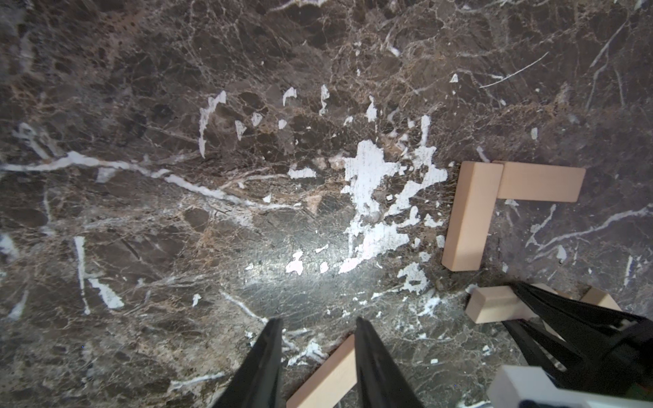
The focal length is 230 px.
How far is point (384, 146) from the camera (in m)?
0.18
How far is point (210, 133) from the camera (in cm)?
15.3
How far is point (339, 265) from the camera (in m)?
0.19
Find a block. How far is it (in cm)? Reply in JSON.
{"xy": [479, 179], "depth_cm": 18.6}
